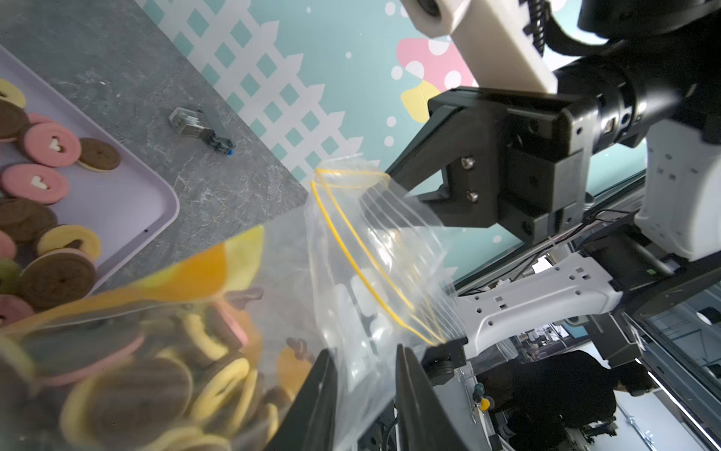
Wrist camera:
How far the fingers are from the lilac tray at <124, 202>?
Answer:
approx. 26.0 centimetres
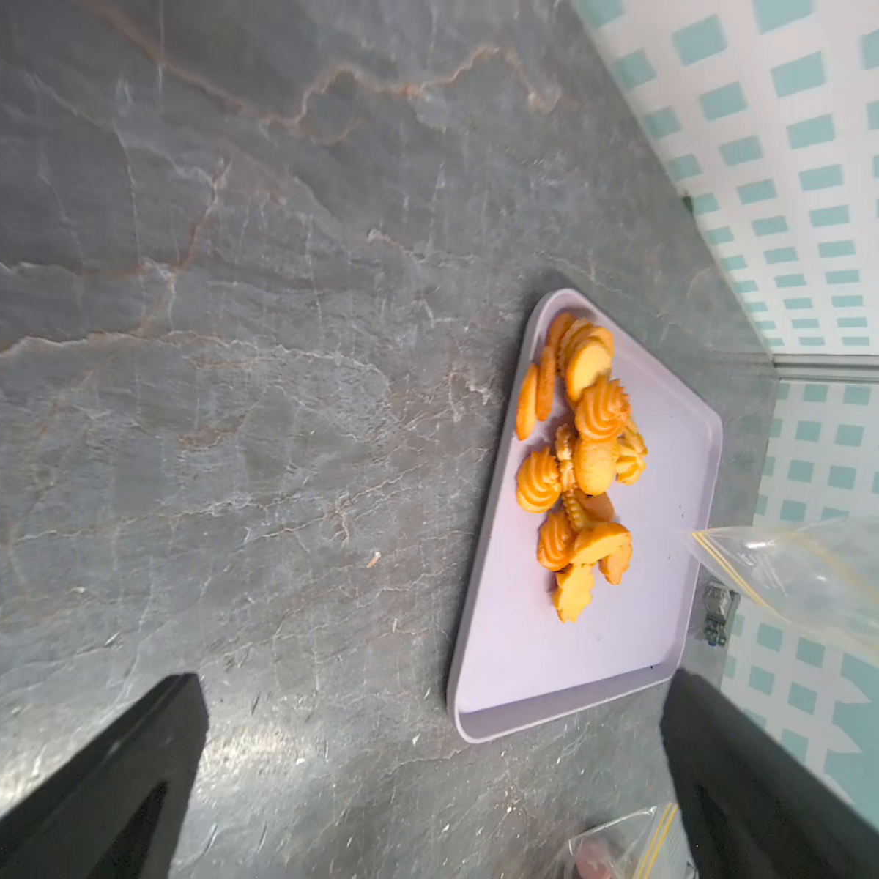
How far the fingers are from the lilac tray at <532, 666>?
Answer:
approx. 29.0 centimetres
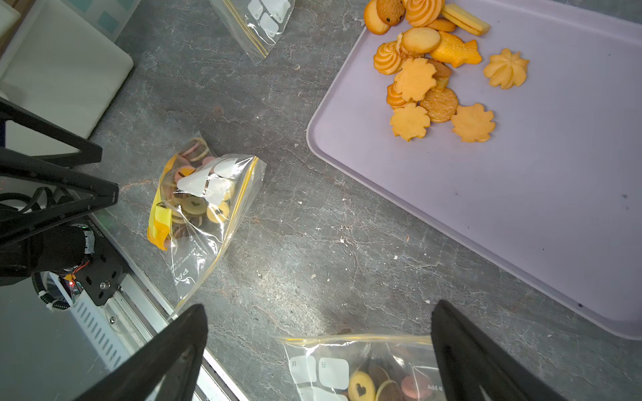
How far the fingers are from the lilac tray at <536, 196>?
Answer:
approx. 27.7 centimetres
